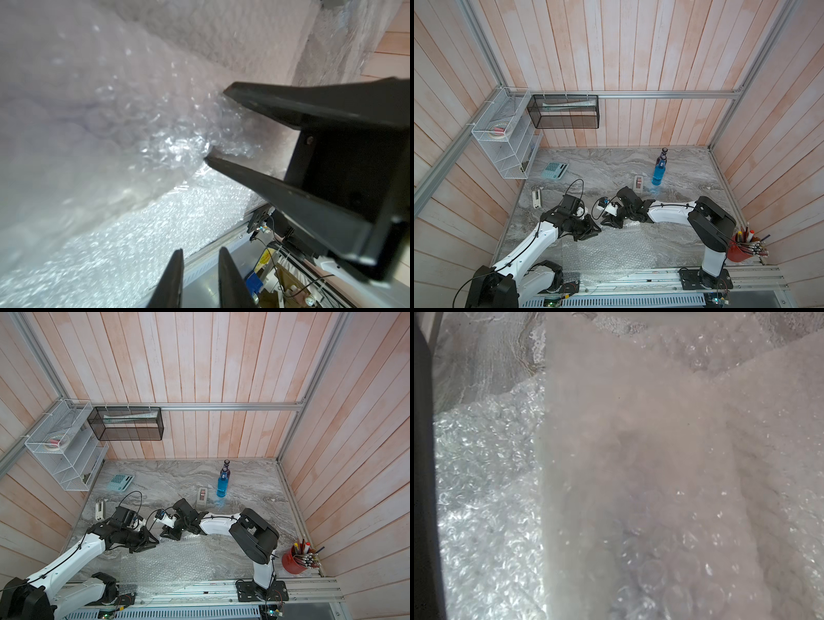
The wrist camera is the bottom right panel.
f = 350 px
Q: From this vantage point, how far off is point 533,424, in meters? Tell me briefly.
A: Point 533,424 lies at roughly 0.241 meters from the camera.
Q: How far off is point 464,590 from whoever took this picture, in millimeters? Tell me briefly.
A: Point 464,590 lies at roughly 203 millimeters from the camera.
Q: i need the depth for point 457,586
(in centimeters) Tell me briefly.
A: In camera coordinates, point 457,586 has a depth of 20.6 centimeters.
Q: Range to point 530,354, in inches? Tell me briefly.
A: Point 530,354 is at a depth of 10.9 inches.
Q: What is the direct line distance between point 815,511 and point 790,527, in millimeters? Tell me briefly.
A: The distance of point 815,511 from point 790,527 is about 14 millimeters.
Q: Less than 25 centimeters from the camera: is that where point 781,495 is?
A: Yep
